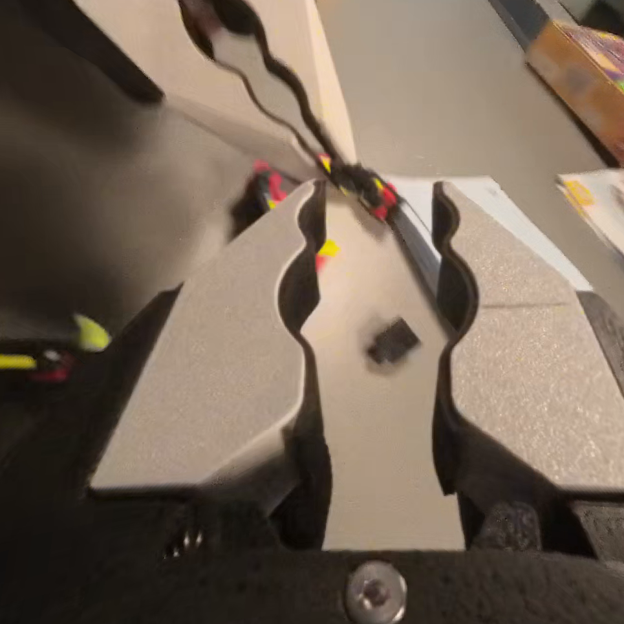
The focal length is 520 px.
What's the range from the camera to the point at <48, 288>? Answer in a sentence.
Answer: The camera is separated from the point at <48, 288> by 0.196 m.
What's the range from the camera to the point at <430, 30>? Answer in a sentence.
Answer: The camera is separated from the point at <430, 30> by 0.426 m.
What's the range from the camera to the point at <183, 504>? Answer in a sentence.
Answer: The camera is separated from the point at <183, 504> by 0.069 m.
